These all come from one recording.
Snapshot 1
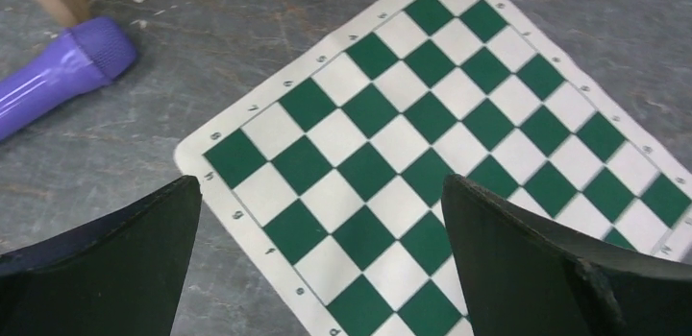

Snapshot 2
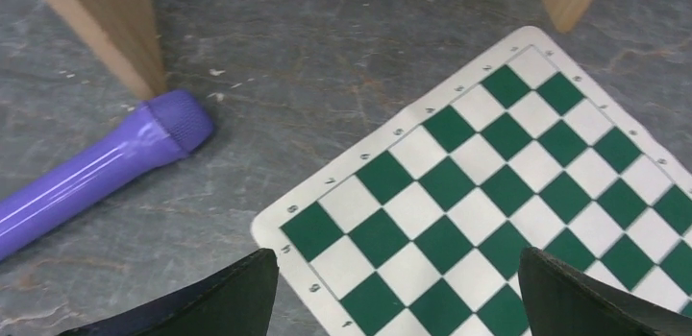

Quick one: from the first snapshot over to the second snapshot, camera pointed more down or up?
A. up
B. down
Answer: A
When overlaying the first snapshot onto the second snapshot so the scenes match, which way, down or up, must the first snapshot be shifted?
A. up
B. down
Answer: B
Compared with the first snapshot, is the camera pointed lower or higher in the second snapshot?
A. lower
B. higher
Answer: B
